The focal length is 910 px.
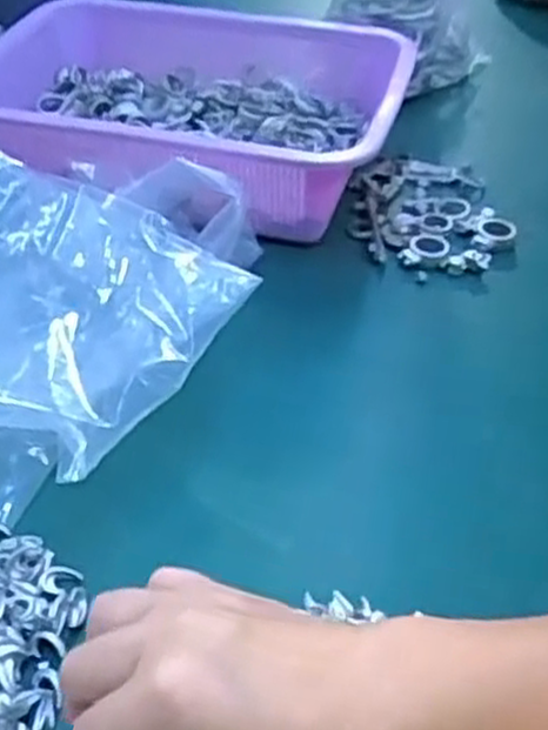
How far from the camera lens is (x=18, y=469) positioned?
0.432 meters

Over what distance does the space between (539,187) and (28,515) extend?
1.363 ft

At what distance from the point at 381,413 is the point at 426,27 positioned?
38.0 centimetres

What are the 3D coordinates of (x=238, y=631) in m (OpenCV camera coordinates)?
(-0.012, 0.088, 0.298)

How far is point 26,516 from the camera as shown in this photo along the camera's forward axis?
1.386 ft

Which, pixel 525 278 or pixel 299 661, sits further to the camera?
pixel 525 278

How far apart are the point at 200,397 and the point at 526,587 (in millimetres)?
184

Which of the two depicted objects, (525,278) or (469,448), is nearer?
(469,448)

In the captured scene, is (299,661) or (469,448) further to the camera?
(469,448)

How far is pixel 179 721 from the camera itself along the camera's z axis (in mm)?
278

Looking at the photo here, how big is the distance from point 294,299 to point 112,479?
0.186 meters

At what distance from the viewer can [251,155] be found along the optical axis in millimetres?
552

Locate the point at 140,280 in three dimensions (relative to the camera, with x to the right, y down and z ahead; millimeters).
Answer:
(-71, -45, 485)

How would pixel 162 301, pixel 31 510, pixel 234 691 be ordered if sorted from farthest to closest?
pixel 162 301
pixel 31 510
pixel 234 691

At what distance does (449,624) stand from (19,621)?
6.90 inches

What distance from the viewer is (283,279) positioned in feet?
1.892

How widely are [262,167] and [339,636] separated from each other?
325mm

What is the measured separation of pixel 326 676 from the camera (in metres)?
0.290

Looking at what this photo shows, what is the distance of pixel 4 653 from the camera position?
356 millimetres

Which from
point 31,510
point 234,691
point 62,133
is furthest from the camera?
point 62,133

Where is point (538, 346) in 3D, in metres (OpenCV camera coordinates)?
(0.155, -0.011, 0.554)

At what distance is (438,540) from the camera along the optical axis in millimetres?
446

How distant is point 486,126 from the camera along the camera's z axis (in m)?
0.738
